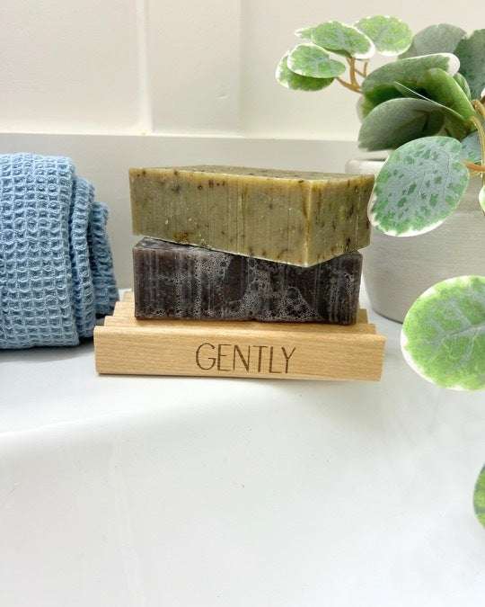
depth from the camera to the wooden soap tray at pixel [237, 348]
29.3 cm.
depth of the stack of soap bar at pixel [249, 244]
28.7 cm.
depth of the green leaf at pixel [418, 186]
26.3 cm.
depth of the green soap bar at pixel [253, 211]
28.2 cm.
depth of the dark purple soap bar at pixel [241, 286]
29.6 cm.
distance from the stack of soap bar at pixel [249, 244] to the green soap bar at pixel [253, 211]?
1.3 cm.
